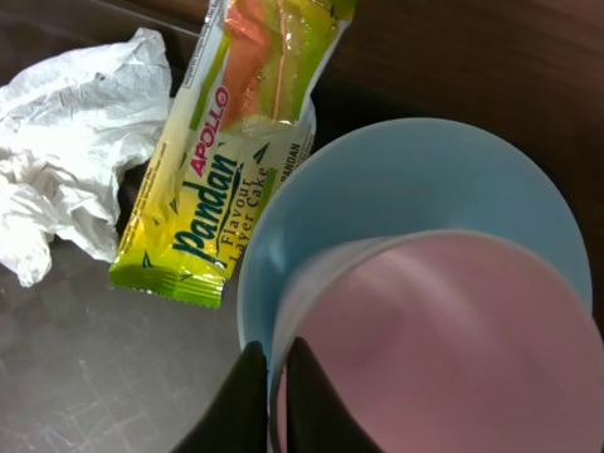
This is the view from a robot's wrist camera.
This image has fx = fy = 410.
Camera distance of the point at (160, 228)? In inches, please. 5.8 in
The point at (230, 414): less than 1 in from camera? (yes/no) no
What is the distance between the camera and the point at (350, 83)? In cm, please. 18.3 cm
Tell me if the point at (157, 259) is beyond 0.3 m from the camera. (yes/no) no
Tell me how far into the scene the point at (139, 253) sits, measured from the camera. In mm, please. 145 mm
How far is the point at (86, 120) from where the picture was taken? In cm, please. 13.6 cm
